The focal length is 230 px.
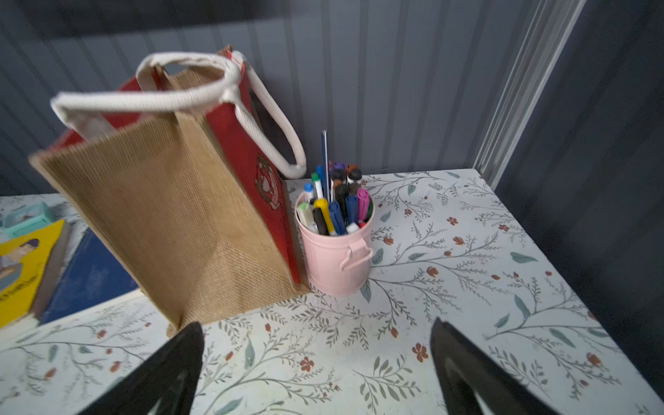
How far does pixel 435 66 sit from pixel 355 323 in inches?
15.01

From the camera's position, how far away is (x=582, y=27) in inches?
11.96

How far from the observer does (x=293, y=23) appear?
1.140ft

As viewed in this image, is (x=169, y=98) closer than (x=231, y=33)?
Yes

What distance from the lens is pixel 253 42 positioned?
365 millimetres

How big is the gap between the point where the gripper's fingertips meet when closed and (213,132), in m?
0.17

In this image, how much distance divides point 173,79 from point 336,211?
10.33 inches

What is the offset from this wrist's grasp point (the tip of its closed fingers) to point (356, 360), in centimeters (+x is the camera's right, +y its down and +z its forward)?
(3.8, 11.4, 16.8)

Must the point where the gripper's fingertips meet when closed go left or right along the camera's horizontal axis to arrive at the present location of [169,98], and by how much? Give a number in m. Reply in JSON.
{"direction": "left", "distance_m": 0.119}

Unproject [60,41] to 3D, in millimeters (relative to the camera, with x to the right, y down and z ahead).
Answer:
(-425, -245, 376)

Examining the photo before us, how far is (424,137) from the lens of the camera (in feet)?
1.47

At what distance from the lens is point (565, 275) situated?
0.33 m

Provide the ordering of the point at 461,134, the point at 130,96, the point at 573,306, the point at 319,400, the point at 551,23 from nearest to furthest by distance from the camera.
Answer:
1. the point at 130,96
2. the point at 319,400
3. the point at 573,306
4. the point at 551,23
5. the point at 461,134

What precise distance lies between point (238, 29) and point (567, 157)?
0.51m

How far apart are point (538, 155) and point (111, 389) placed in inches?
20.73

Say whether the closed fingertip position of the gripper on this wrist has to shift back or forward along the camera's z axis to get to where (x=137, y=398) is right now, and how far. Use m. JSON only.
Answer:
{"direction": "back", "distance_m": 0.033}

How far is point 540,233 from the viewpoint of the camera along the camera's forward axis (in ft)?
1.22

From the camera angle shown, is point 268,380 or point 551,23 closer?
point 268,380

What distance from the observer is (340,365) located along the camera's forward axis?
0.854 ft

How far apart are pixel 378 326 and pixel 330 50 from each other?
378 millimetres

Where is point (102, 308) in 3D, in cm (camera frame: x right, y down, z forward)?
(-30.7, 13.6, 32.4)

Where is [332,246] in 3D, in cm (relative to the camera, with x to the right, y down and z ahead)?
(1.0, 4.2, 24.9)

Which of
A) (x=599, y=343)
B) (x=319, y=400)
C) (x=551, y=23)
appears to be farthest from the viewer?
(x=551, y=23)

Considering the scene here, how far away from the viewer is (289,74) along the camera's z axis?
15.37 inches

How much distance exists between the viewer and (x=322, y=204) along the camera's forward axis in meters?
0.24

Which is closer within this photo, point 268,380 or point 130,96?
point 130,96

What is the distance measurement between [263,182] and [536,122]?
44.1 cm
